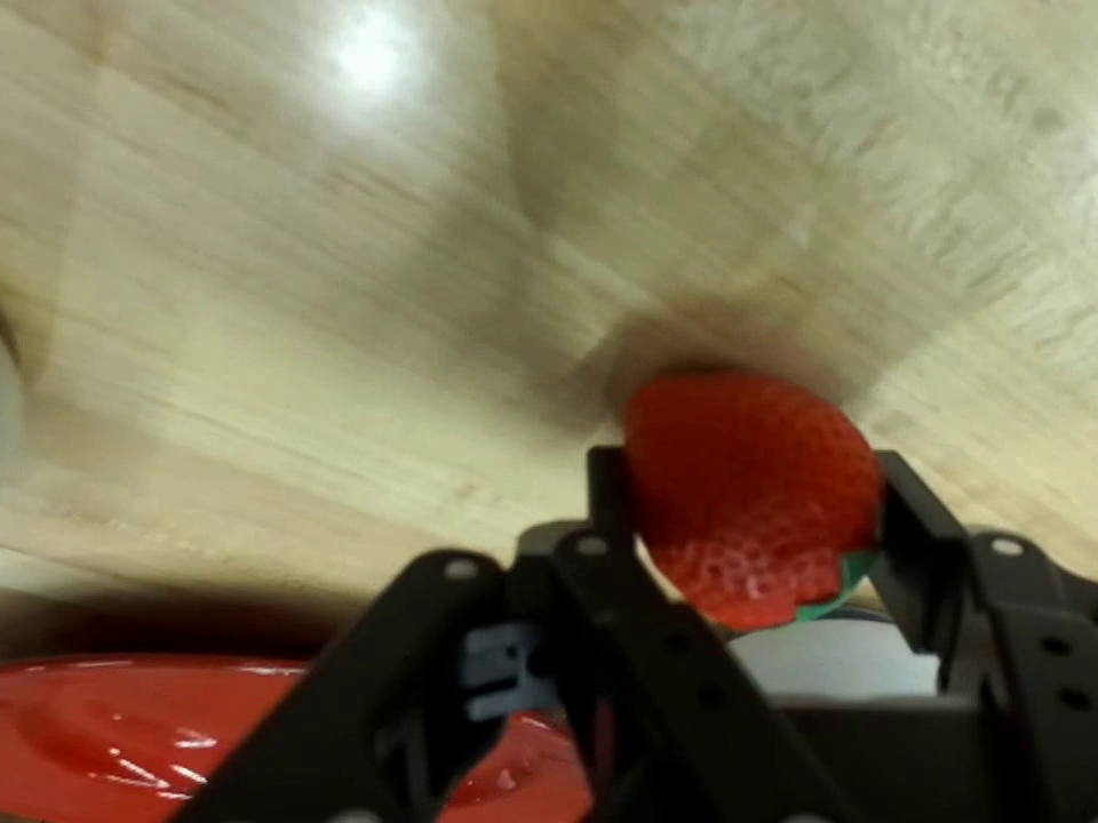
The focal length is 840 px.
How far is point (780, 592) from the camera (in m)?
0.14
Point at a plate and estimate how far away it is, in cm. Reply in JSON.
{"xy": [80, 732], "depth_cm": 32.2}
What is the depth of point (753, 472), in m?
0.14
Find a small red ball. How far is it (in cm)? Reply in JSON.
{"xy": [745, 480], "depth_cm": 14.0}
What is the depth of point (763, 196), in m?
0.12
